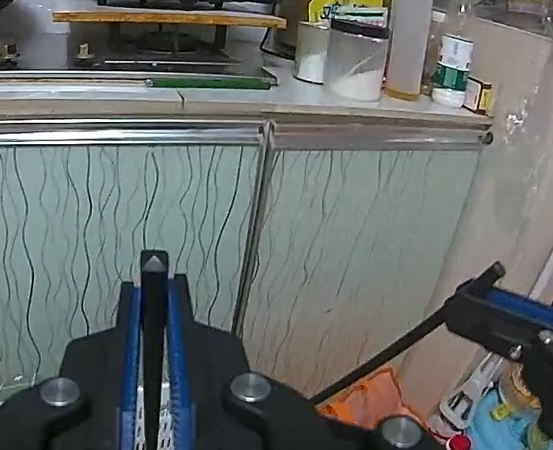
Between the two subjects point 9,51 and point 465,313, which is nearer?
point 465,313

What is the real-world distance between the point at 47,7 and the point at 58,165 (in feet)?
2.018

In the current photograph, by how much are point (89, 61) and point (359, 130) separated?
439 millimetres

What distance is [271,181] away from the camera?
27.97 inches

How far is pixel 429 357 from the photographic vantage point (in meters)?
1.018

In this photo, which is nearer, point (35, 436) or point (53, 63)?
point (35, 436)

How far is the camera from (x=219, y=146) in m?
0.669

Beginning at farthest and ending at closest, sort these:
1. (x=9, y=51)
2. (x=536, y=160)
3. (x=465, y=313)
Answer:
(x=536, y=160)
(x=9, y=51)
(x=465, y=313)

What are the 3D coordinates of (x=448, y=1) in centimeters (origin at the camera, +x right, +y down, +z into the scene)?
(34.3, -39.3, 80.0)

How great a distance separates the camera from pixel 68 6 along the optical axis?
0.990 meters

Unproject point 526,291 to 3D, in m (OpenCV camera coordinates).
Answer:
(0.482, 0.130, 0.833)

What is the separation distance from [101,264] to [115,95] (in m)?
0.258

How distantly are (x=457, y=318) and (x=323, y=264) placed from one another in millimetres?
633

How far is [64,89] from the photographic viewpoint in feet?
1.935

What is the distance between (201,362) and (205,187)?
612mm

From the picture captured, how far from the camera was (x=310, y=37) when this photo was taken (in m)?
0.794

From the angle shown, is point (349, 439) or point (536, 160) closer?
point (349, 439)

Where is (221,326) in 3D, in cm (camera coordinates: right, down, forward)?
(-9.1, 17.7, 83.9)

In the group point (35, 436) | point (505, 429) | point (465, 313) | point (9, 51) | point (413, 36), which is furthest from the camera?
point (505, 429)

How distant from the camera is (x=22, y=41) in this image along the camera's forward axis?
875 millimetres

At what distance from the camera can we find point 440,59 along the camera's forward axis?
2.675 feet

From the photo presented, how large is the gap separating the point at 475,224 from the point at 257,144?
1.567ft

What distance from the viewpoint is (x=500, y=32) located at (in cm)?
76.9
